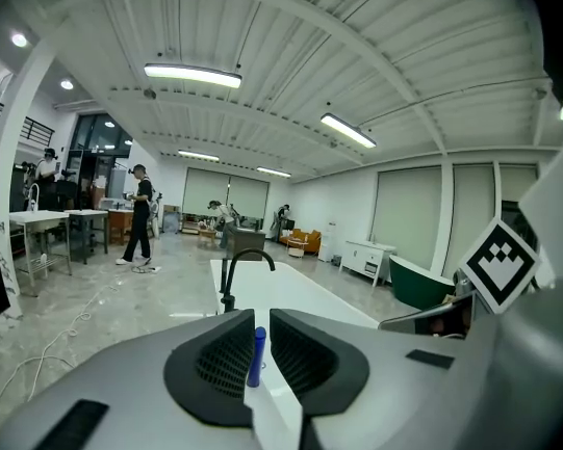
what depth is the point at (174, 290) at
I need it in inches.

58.1 in

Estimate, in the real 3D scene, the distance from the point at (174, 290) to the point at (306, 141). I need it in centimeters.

392.5 cm

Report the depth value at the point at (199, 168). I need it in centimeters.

459.6 cm

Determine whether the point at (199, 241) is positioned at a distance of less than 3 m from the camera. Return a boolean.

false

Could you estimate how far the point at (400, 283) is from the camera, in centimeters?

223.3 cm

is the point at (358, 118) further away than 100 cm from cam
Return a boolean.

true

